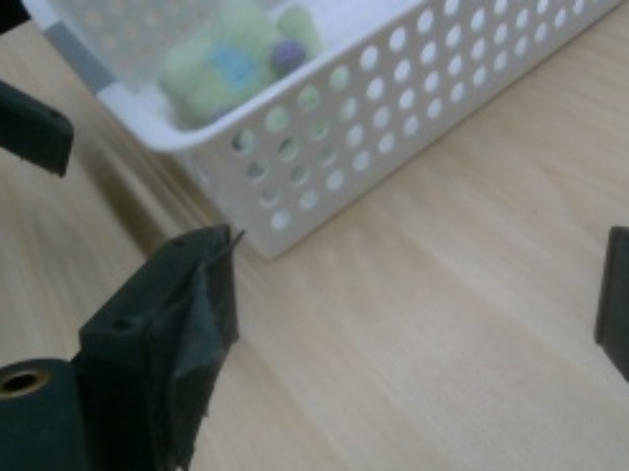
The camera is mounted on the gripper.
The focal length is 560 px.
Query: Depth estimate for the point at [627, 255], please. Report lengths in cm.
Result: 8.6 cm.
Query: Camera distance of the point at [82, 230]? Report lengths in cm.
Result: 30.7 cm.
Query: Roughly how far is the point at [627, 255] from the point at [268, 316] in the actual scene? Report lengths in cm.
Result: 17.1 cm.
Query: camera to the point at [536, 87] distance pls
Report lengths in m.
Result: 0.274 m.
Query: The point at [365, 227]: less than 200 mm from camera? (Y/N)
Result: N.
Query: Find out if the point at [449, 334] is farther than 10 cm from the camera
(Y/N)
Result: Y.
